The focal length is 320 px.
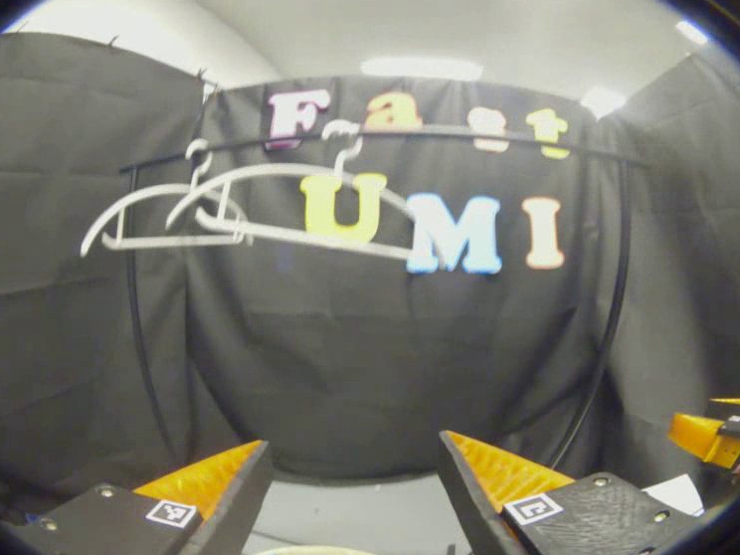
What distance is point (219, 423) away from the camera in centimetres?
110.5

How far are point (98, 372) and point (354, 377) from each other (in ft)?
3.08

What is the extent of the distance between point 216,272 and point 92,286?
1.648ft

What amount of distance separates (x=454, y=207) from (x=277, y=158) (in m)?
0.74

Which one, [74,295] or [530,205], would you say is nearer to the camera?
[74,295]

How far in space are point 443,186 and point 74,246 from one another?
1339 millimetres

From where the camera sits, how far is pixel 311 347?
1133 mm

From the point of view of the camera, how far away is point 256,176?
1.20 m

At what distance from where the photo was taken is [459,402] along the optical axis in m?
1.17

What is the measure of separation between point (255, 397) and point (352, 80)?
1.60 m

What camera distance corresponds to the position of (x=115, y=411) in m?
0.74

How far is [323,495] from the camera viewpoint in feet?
3.28

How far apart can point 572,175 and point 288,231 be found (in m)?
1.22

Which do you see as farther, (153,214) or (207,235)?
(207,235)

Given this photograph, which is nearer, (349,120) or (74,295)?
(74,295)

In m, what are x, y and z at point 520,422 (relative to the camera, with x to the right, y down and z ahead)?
(0.714, 0.749, 1.212)

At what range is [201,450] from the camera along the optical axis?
1019 mm

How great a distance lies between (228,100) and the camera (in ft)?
3.89

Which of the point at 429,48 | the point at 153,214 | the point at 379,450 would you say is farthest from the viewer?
the point at 429,48

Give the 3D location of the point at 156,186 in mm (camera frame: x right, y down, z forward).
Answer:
(-842, -423, 1012)

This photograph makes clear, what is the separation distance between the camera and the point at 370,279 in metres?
1.15

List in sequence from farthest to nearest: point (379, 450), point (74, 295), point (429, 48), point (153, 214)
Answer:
point (429, 48)
point (379, 450)
point (153, 214)
point (74, 295)

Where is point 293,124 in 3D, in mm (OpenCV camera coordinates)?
(-311, -743, 1183)
